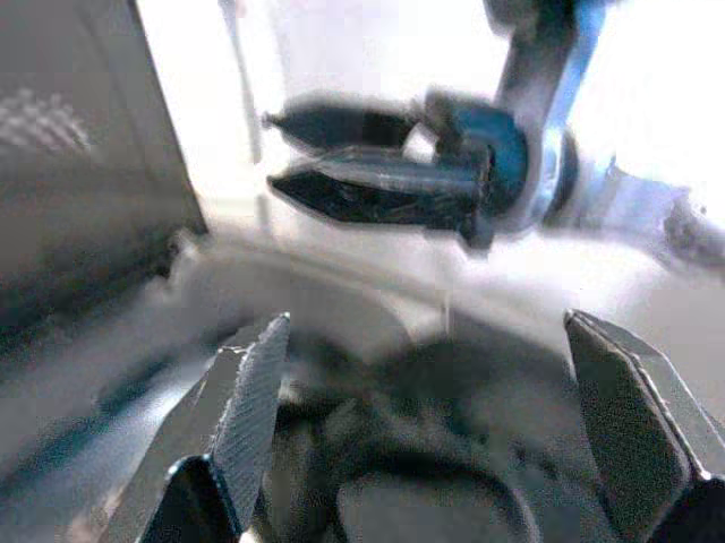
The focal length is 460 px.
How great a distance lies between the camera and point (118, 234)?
1.277 feet

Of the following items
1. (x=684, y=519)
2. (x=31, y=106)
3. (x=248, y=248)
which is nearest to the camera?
(x=684, y=519)

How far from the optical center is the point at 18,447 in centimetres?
33.1

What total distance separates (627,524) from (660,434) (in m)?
0.019

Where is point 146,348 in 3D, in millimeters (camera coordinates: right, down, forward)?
(-190, 69, 397)

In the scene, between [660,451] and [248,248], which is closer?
[660,451]

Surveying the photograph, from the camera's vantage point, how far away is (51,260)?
1.150ft

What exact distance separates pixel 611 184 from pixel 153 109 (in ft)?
1.181

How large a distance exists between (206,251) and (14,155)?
6.45 inches

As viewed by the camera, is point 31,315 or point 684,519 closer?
point 684,519

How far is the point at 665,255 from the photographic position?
21.4 cm

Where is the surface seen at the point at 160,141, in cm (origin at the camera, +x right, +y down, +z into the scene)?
(-18.0, -11.2, 40.1)

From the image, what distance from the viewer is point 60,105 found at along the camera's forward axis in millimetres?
330

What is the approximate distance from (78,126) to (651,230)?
381 millimetres

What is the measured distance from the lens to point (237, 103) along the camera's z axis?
2.153ft

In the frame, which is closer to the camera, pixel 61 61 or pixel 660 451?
pixel 660 451

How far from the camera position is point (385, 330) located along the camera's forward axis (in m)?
0.376

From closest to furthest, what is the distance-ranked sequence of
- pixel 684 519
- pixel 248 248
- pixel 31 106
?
pixel 684 519
pixel 31 106
pixel 248 248

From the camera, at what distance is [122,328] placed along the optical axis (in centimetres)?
37.9

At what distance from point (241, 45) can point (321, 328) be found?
455 mm

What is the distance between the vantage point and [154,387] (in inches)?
16.57

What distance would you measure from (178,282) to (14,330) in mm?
123

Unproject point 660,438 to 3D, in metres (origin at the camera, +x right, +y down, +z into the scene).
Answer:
(0.045, 0.026, 0.070)
